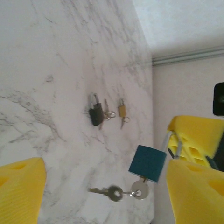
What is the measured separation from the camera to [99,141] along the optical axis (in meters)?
0.315

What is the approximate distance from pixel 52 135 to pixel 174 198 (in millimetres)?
154

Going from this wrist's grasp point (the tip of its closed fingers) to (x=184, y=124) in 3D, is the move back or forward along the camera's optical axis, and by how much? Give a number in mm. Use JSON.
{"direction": "forward", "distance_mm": 62}

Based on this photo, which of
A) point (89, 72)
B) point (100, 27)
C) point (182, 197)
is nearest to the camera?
point (182, 197)

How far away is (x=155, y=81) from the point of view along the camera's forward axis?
35.54 inches

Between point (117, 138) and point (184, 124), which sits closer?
point (184, 124)

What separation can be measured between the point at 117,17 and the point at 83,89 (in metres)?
0.270

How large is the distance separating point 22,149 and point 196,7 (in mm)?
693

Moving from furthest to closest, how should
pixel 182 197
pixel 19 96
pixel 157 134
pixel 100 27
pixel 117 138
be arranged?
1. pixel 157 134
2. pixel 117 138
3. pixel 100 27
4. pixel 19 96
5. pixel 182 197

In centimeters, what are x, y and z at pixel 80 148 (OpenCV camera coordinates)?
(-4.5, 5.2, 25.7)

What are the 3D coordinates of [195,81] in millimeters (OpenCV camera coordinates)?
(376, -137, 832)

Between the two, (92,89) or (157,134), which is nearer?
(92,89)

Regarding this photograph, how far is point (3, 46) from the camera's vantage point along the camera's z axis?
0.506ft

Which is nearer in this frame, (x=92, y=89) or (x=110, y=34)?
(x=92, y=89)

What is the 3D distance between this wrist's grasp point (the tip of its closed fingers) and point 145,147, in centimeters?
6.8

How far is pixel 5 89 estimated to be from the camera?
0.154m

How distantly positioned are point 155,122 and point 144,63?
280 millimetres

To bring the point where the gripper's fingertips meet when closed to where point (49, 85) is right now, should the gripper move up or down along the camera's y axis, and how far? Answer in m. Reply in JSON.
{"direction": "up", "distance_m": 0.059}

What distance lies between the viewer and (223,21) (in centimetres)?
66.9

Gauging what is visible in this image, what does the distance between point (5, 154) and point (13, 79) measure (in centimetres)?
6.7

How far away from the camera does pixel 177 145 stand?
16.3cm

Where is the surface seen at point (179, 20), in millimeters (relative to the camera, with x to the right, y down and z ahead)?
(248, -336, 672)

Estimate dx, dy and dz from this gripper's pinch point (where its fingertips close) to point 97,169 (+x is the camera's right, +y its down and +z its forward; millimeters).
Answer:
(-21, 65, 204)

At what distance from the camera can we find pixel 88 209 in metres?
0.267

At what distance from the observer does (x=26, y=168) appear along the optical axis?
0.077 meters

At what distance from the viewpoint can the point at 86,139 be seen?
275mm

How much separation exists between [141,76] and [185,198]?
1.994 feet
